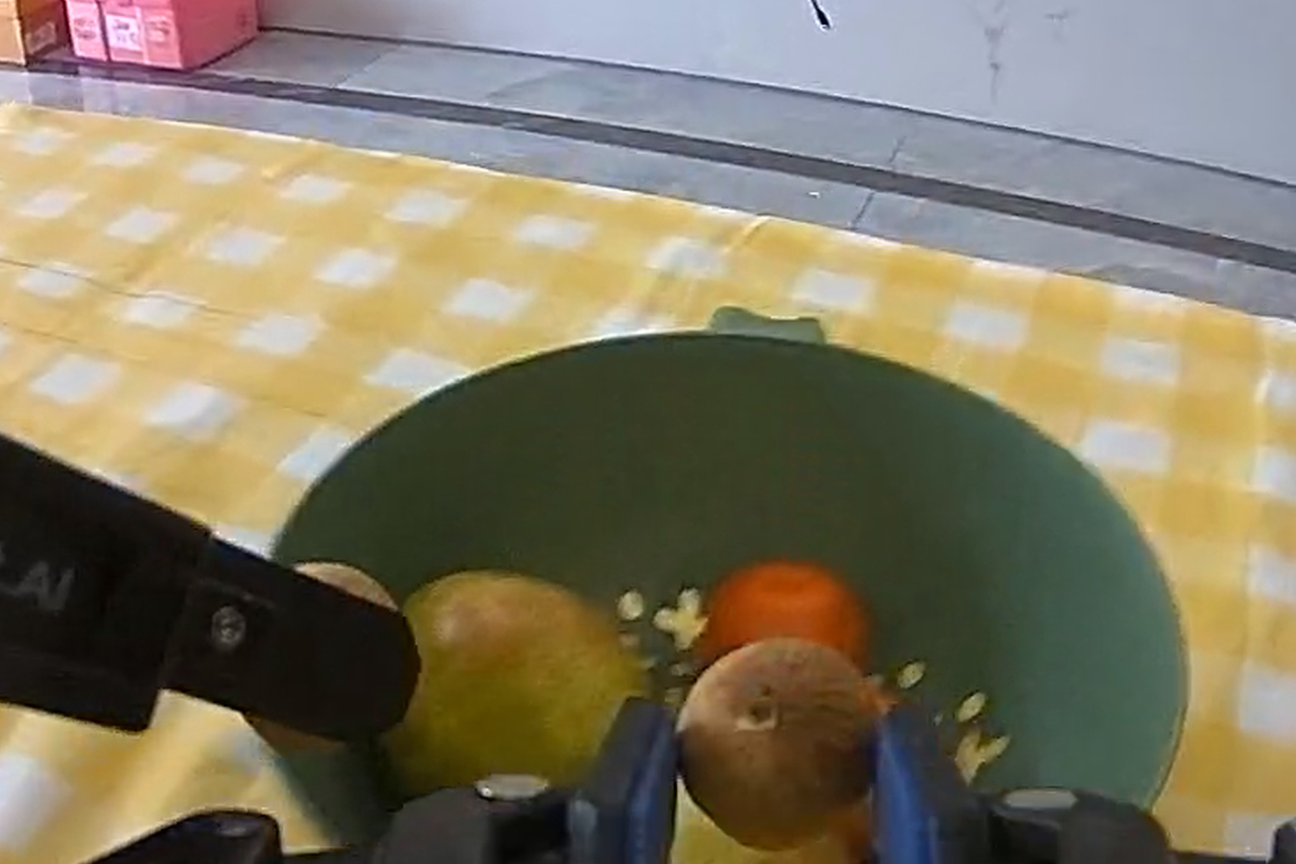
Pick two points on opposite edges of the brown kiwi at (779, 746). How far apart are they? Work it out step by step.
True size ~ 2.3 cm
Edges: (779, 638), (779, 848)
Apparent size = 848 - 638 = 210 px
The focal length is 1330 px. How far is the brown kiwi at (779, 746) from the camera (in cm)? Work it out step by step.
Depth = focal length * true size / apparent size = 1330 * 2.3 / 210 = 14.6 cm
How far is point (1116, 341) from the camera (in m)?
0.513
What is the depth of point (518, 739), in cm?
27.2
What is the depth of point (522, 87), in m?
1.752
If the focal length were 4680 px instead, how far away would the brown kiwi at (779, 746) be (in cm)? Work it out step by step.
Depth = focal length * true size / apparent size = 4680 * 2.3 / 210 = 51.3 cm
